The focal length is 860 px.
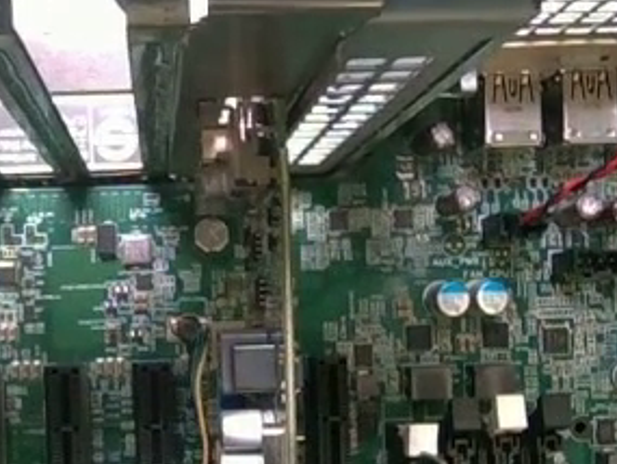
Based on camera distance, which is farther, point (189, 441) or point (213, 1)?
point (189, 441)

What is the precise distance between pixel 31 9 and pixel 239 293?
11.6cm

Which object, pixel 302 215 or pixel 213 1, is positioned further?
pixel 302 215

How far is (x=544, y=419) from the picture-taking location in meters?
0.20

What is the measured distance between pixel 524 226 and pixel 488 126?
0.03 meters

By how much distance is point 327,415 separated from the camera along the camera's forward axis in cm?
20.3

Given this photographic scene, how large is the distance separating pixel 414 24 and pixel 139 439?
0.416 ft

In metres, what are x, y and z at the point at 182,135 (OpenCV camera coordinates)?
(-0.023, -0.018, 0.158)

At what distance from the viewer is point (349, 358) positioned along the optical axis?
0.683 feet

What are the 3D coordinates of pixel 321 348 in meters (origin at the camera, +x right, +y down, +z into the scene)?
(0.003, 0.028, 0.207)

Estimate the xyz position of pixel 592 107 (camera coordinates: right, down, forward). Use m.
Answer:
(0.063, -0.028, 0.207)

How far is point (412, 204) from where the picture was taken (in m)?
0.21

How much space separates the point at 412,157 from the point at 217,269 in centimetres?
5.5

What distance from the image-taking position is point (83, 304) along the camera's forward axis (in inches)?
7.83

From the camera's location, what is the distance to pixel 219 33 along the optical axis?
0.339ft

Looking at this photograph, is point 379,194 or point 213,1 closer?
point 213,1

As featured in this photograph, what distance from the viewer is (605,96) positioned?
0.680ft

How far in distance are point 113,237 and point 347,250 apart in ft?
0.19

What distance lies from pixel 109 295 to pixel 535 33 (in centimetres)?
10.8

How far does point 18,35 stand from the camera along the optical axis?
0.328 feet

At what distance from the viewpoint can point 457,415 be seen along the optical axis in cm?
19.6
